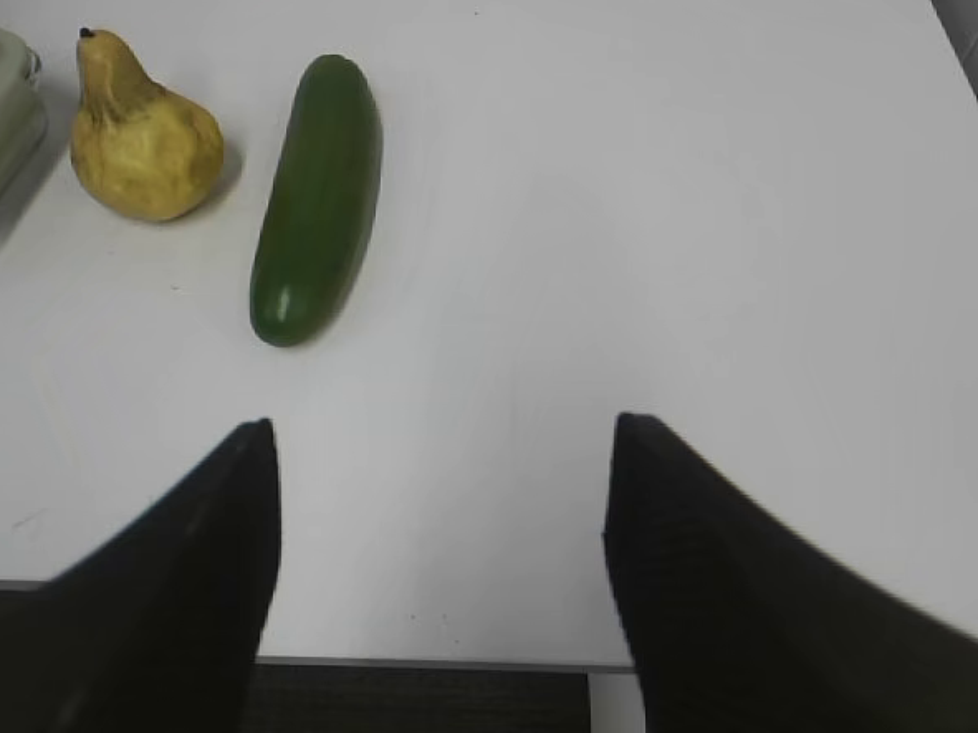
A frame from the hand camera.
<question>Someone behind the camera has a finger on the cucumber. Should I tell them to slide it left or right to reach the pear?</question>
<answer>left</answer>
<question>If the gripper and the cucumber were listed in the camera's left-to-right order, would the cucumber come first?</question>
<answer>yes</answer>
<question>In the camera view, is neither 'the gripper is left of the pear' nor 'the pear is right of the gripper' false?</question>
<answer>no</answer>
